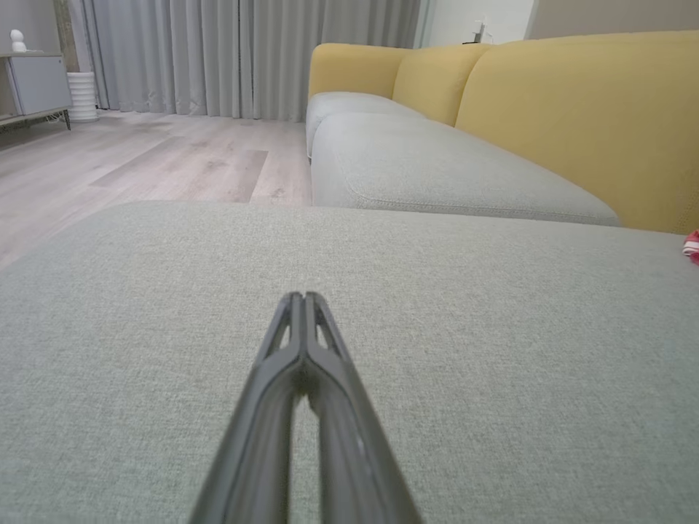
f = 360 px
depth reading for pixel (590,138) (metres): 0.89
depth to pixel (110,22) (metres): 2.92
pixel (684,421) range from camera (metres): 0.22
line length pixel (429,124) to pixel (647,87) (metres): 0.71
nearer of pixel (647,87) and pixel (384,53): pixel (647,87)
